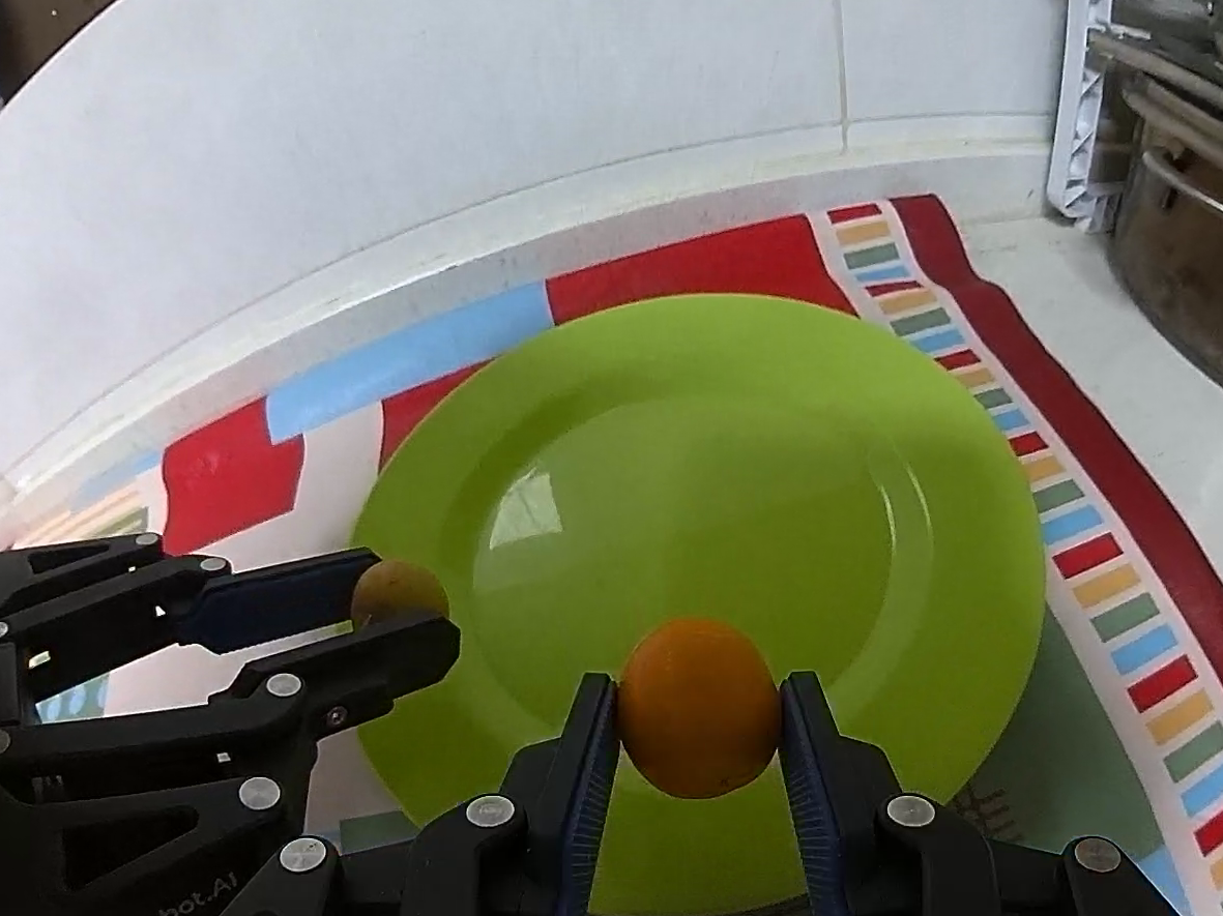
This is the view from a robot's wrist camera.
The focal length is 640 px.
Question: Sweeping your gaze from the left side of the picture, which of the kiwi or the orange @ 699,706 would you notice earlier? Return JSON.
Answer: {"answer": "the kiwi"}

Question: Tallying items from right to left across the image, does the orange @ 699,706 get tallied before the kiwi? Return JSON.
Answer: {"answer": "yes"}

